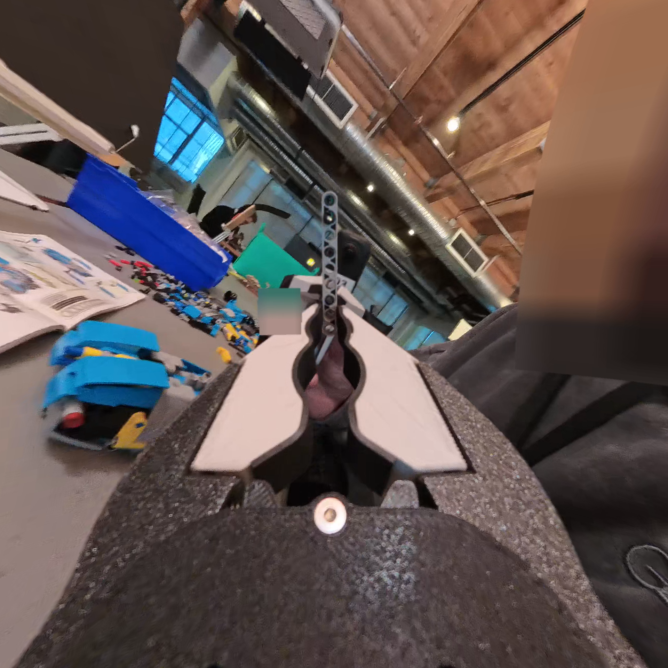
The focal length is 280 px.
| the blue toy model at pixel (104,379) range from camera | 15.0 centimeters |
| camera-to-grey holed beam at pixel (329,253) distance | 14.2 centimeters |
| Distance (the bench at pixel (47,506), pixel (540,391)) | 34.1 centimeters |
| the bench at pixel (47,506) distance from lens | 13.2 centimeters |
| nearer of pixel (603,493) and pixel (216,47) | Pixel (603,493) |
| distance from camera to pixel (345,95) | 317.3 centimeters |
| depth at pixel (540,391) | 25.0 centimeters |
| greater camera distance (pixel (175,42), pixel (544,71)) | Pixel (544,71) |
